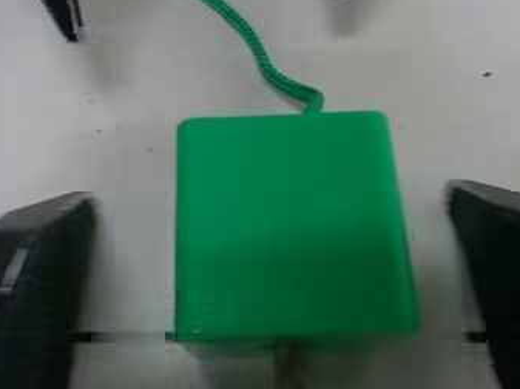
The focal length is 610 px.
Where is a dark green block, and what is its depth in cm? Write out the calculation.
Location: (292, 229)
Opposite edges: (177, 233), (403, 223)
Apparent size = sqrt((403 - 177)^2 + (233 - 223)^2) = 226 px
Actual size: about 3.1 cm
Distance from the camera = focal length * actual size / apparent size = 610 * 3.1 / 226 = 8.4 cm
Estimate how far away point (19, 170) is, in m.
0.108
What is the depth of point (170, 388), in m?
0.093
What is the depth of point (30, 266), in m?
0.076
